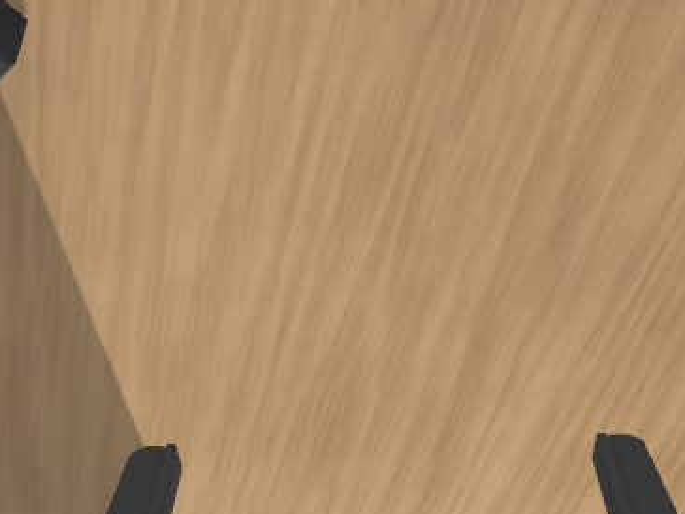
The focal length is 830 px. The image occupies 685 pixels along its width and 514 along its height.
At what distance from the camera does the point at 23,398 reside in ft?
0.785

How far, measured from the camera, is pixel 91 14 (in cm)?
18.0

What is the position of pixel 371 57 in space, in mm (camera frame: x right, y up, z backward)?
(7, 47, -197)

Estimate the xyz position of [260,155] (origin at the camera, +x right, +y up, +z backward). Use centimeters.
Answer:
(-2.0, 2.5, -20.7)

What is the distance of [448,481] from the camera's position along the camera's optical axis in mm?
300

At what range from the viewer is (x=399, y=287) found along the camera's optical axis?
241 millimetres

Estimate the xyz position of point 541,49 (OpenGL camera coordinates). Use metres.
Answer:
(0.049, 0.051, -0.204)

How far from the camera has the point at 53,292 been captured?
0.220m

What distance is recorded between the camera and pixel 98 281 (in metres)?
0.221

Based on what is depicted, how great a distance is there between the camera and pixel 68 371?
0.237 m

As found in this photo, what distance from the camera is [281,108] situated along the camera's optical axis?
0.201 metres

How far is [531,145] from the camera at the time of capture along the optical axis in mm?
221
